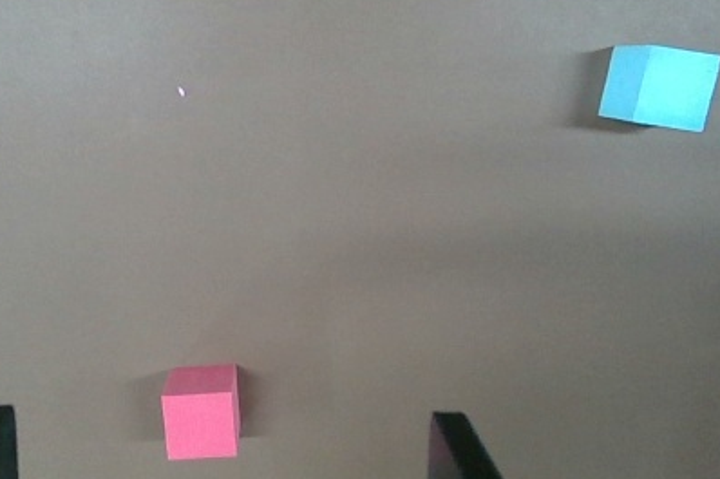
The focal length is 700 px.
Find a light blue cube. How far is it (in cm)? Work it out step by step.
Position in the image: (657, 85)
Opposite edges: (654, 126), (666, 47)
Span in the image = √((666 − 654)² + (126 − 47)²) = 80 px
Physical span ≈ 6.2 cm
Distance = focal length × physical span ÷ span in the image = 700 × 6.2 ÷ 80 = 54.2 cm
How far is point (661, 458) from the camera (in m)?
0.670
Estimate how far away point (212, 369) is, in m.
0.648
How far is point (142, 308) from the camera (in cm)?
64.1
